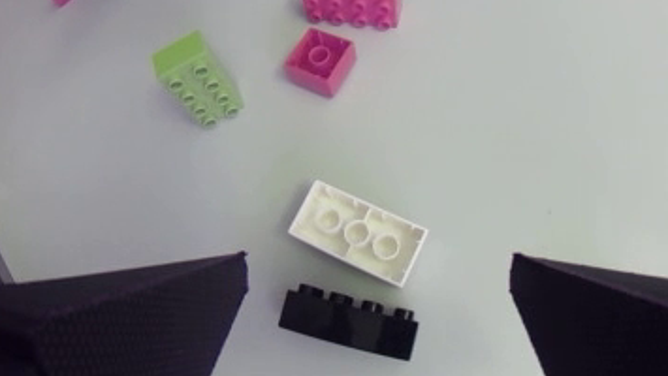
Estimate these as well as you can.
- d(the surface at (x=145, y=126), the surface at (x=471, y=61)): 22.5 centimeters
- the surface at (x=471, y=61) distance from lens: 25.2 centimeters
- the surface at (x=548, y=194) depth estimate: 22.0 centimeters
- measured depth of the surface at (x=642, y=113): 22.1 centimeters
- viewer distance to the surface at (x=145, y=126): 28.1 centimeters
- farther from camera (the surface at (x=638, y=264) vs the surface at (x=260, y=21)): the surface at (x=260, y=21)
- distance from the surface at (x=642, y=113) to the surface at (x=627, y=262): 10.0 centimeters
